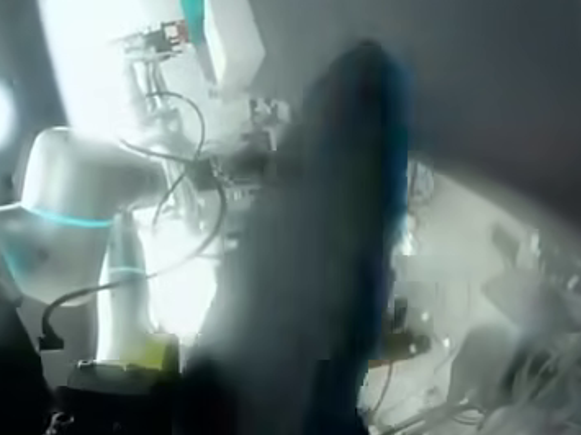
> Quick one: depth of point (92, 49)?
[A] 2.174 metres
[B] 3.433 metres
B
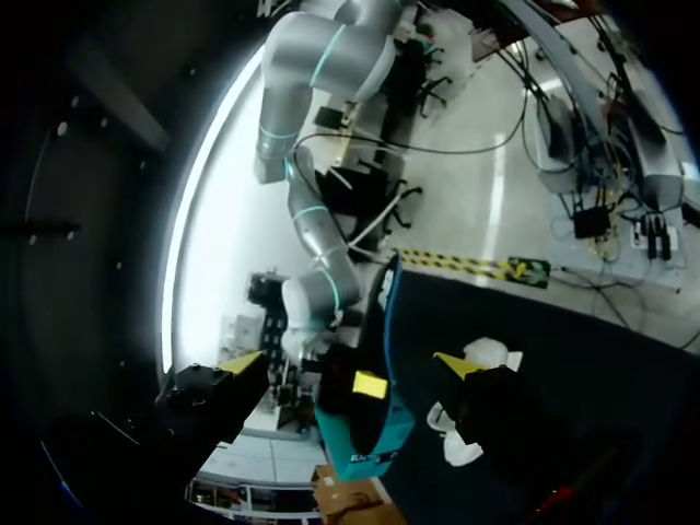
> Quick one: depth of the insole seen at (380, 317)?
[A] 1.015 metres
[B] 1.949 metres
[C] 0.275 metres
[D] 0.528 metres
C
